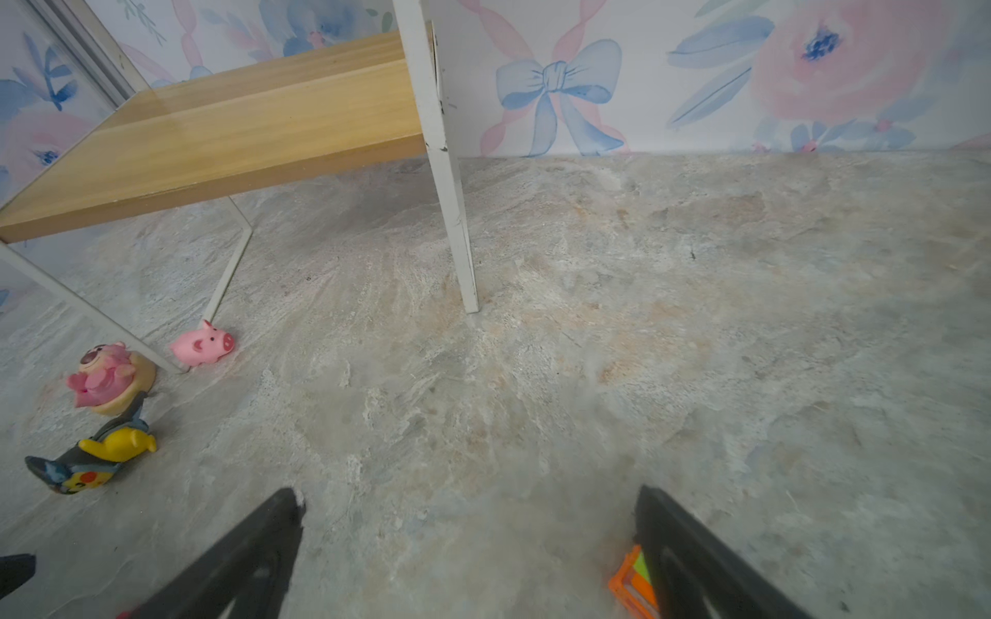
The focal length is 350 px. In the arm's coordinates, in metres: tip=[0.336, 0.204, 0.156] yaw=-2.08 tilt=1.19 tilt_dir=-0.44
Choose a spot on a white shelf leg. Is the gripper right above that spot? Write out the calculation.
White shelf leg: pixel (435, 130)
Going straight down, the gripper lands at: (507, 572)
Offset right in the picture ≈ -0.010 m
Offset up in the picture ≈ 0.166 m
Picture right, in the arm's axes = (cos(yaw), sin(yaw)) = (cos(-2.08), sin(-2.08)) = (-0.487, -0.873)
Picture up, in the arm's axes = (-sin(yaw), cos(yaw)) = (0.873, -0.487)
Move = offset right × picture right + offset up × picture up = -0.010 × (-0.487, -0.873) + 0.166 × (0.873, -0.487) = (0.150, -0.072) m
Goal = tip + move = (0.336, 0.204) + (0.150, -0.072) = (0.486, 0.132) m
Distance to move = √(0.150² + (-0.072)²) = 0.166 m
Lined up (within 0.02 m)? 0.166 ≥ 0.02, so no
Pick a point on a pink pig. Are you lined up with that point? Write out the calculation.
Pink pig: pixel (204, 344)
Going straight down, the gripper lands at: (507, 572)
Offset right in the picture ≈ -0.261 m
Offset up in the picture ≈ 0.166 m
Picture right, in the arm's axes = (cos(yaw), sin(yaw)) = (cos(-2.08), sin(-2.08)) = (-0.487, -0.873)
Picture up, in the arm's axes = (-sin(yaw), cos(yaw)) = (0.873, -0.487)
Move = offset right × picture right + offset up × picture up = -0.261 × (-0.487, -0.873) + 0.166 × (0.873, -0.487) = (0.272, 0.147) m
Goal = tip + move = (0.336, 0.204) + (0.272, 0.147) = (0.608, 0.351) m
Distance to move = √(0.272² + 0.147²) = 0.309 m
Lined up (within 0.02 m)? 0.309 ≥ 0.02, so no
